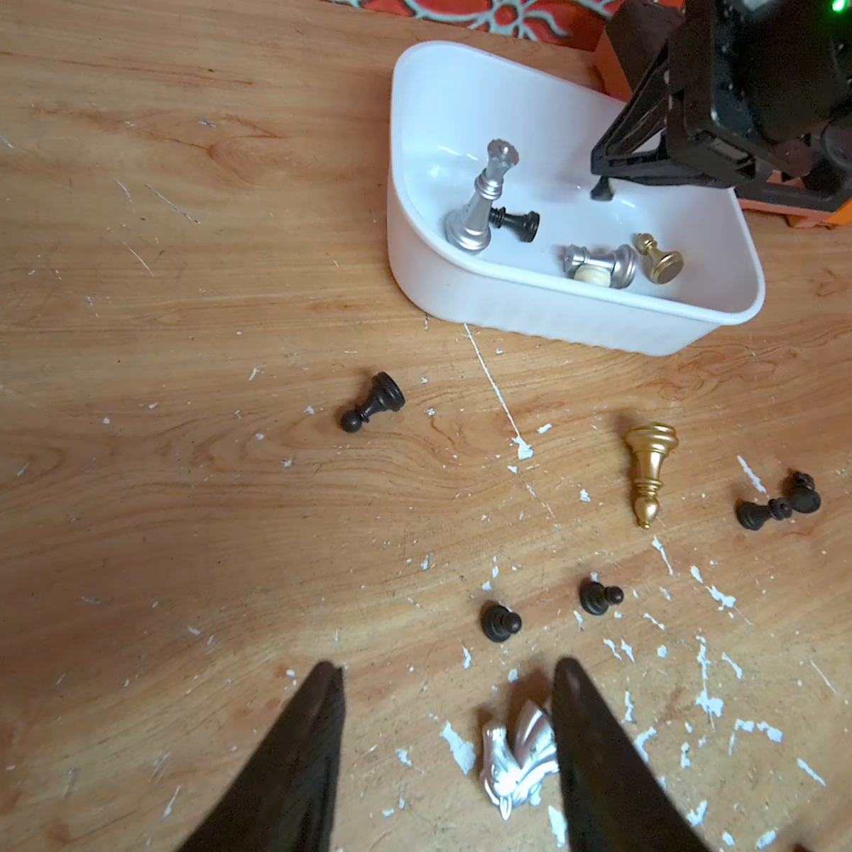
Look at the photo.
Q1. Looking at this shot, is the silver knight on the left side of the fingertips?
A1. No

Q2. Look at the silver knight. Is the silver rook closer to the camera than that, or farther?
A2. Farther

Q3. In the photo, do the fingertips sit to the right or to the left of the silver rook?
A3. Left

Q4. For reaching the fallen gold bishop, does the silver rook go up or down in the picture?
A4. Down

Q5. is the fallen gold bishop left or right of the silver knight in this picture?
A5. Right

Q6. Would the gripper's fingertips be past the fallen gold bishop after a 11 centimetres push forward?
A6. No

